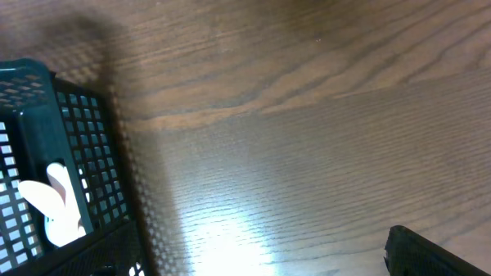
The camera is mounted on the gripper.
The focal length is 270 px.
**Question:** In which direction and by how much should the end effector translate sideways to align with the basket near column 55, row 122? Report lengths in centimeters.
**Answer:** Something like 15.6 centimeters to the left.

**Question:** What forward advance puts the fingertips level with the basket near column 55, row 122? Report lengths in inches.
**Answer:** 4.6 inches more.

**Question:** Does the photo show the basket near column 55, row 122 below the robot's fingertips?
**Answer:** No.

